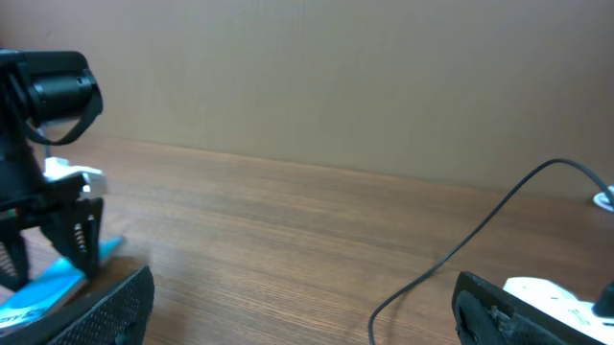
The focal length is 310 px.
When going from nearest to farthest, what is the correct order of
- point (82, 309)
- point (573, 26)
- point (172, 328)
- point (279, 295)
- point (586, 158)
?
point (82, 309), point (172, 328), point (279, 295), point (573, 26), point (586, 158)

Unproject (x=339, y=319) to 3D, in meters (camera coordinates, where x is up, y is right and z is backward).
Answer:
(-0.146, 0.034, -0.304)

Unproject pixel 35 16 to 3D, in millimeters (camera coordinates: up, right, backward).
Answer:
(363, -627, -722)

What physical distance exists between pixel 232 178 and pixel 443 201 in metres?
0.376

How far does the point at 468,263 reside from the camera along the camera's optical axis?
38.1cm

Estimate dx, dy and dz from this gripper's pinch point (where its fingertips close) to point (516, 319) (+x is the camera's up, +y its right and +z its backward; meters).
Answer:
(0.002, 0.047, 0.027)

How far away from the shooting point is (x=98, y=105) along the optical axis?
12.43 inches

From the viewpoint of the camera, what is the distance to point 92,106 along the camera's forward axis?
311 millimetres

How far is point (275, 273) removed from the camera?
361mm

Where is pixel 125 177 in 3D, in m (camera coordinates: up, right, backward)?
(-0.012, -0.338, -0.585)

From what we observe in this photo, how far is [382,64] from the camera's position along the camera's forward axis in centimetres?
54.2

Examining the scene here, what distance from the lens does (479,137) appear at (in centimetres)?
54.1

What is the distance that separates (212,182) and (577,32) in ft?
2.026

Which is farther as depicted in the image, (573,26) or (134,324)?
(573,26)

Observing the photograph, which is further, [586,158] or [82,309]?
[586,158]

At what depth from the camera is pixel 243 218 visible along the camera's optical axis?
0.467 meters

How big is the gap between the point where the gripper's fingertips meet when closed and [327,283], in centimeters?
27.0

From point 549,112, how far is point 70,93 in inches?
25.51

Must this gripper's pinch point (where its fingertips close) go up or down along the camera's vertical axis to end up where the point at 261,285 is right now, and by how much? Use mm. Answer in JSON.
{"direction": "down", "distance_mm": 91}

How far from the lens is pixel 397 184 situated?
0.576 m

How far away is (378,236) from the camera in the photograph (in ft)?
1.406

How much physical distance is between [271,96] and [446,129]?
0.339m

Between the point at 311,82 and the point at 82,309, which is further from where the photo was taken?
the point at 311,82

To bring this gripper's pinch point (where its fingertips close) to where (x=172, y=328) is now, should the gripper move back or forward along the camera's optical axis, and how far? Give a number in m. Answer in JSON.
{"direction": "forward", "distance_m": 0.197}

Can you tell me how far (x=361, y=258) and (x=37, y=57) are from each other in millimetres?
391

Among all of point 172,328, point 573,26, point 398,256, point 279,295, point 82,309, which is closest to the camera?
point 82,309

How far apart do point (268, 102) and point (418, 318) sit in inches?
18.73
